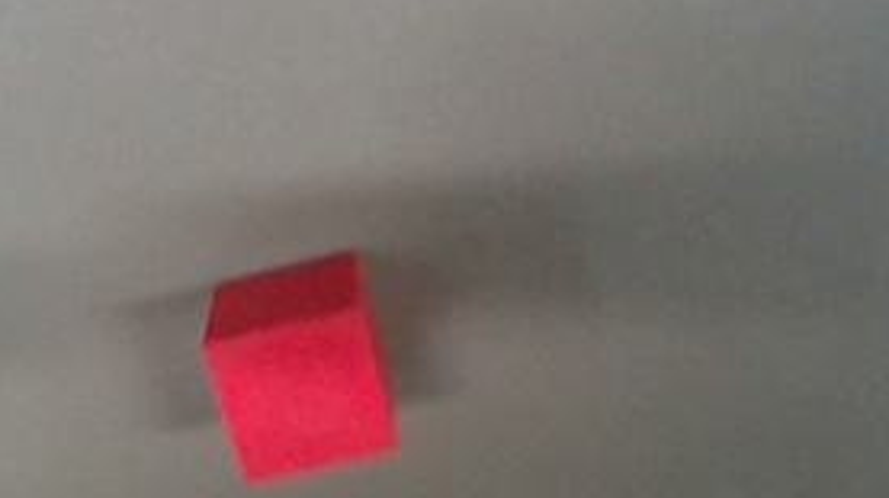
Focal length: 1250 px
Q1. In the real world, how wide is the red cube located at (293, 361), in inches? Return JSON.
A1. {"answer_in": 1.4}

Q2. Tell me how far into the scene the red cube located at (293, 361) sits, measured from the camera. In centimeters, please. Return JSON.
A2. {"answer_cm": 25.7}

